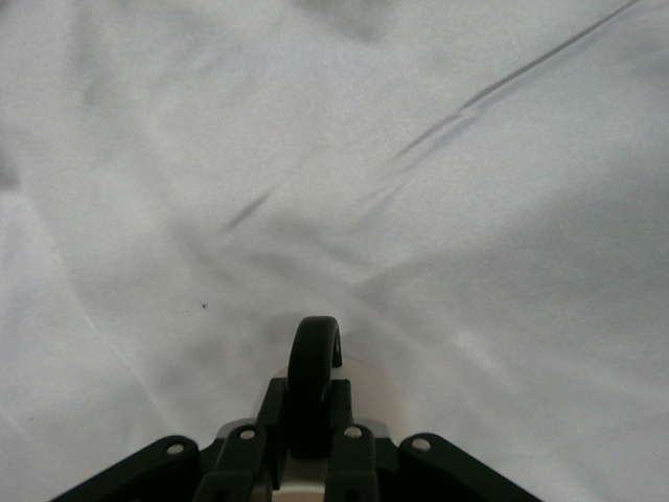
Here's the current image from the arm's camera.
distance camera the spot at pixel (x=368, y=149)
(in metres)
roughly 0.205 m
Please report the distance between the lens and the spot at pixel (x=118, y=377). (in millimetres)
roughly 256 mm
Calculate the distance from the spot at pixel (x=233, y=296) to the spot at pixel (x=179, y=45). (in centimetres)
roughly 13.6 cm
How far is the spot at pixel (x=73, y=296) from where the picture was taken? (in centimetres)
roughly 24.7 cm
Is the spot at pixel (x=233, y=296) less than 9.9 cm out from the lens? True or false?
false
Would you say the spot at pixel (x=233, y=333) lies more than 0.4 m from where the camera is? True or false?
false
